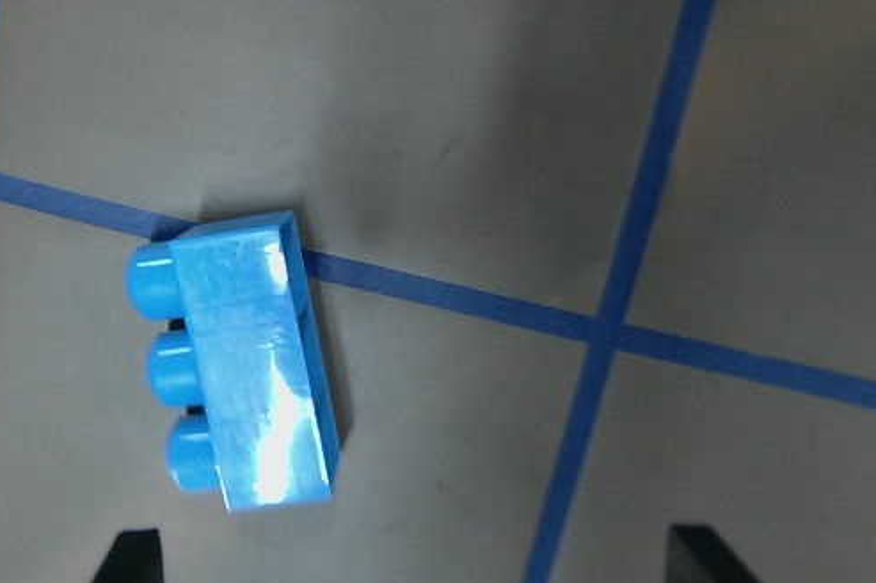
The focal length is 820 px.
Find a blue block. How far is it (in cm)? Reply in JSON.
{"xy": [246, 361], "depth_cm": 26.3}
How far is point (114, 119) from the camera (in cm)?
28.8
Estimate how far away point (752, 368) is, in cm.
28.9
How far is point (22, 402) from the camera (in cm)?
31.0
